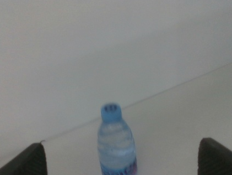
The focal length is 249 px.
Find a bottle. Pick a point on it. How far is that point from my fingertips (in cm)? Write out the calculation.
Where the fingertips would meet: at (124, 156), depth ≈ 11.9 cm
Bottle: at (116, 147), depth ≈ 38.1 cm
Forward = object depth - fingertip depth = 38.1 - 11.9 = 26.2 cm
Right of the fingertips ≈ -0.4 cm
Down from the fingertips ≈ 5.0 cm
Straight-line distance = sqrt(forward^2 + right^2 + down^2) = sqrt(26.2^2 + (-0.4)^2 + 5.0^2) = 26.7 cm
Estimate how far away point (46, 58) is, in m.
0.481
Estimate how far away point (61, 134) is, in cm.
58.6
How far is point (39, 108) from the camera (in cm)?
52.7
